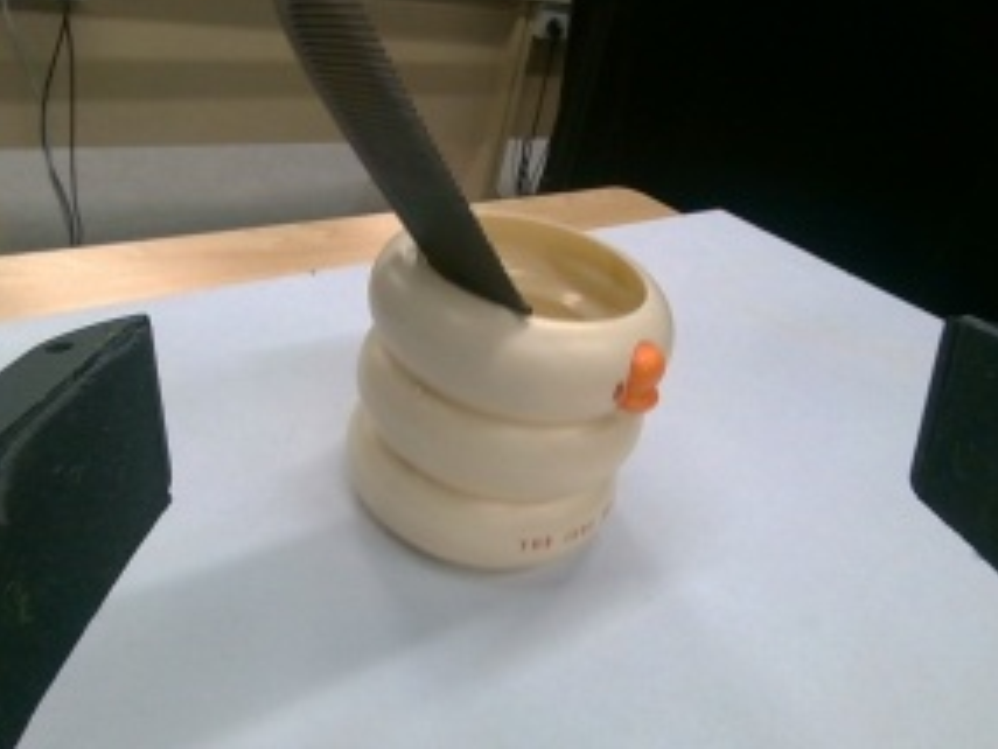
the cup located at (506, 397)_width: 10 centimetres
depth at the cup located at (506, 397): 22 centimetres
